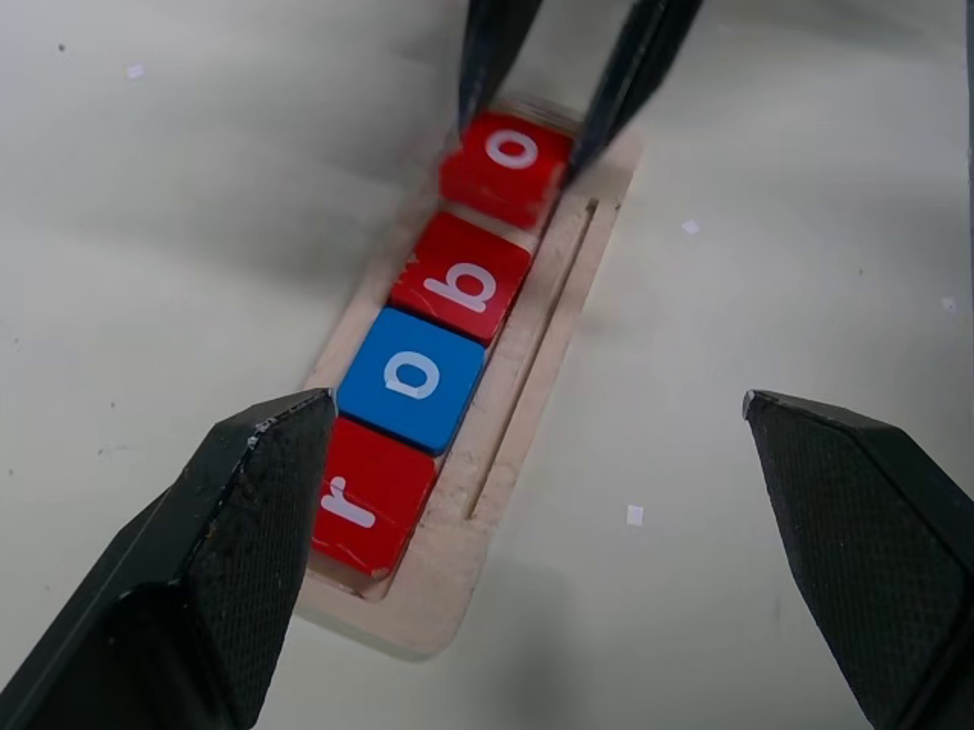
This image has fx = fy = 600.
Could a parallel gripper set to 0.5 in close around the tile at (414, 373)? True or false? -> false
